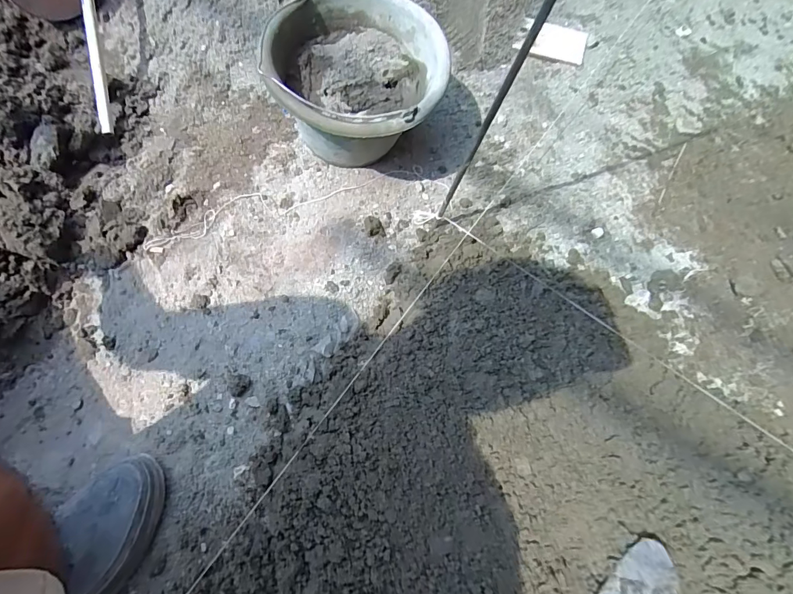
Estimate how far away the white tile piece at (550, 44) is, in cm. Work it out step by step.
Endpoints: (520, 34), (585, 49)
Real size ≈ 13.4 cm
Apparent size = √((585 − 520)² + (49 − 34)²) = 67 px
Focal length ≈ 410 px
Depth = focal length × real size / apparent size = 410 × 13.4 / 67 = 82.0 cm
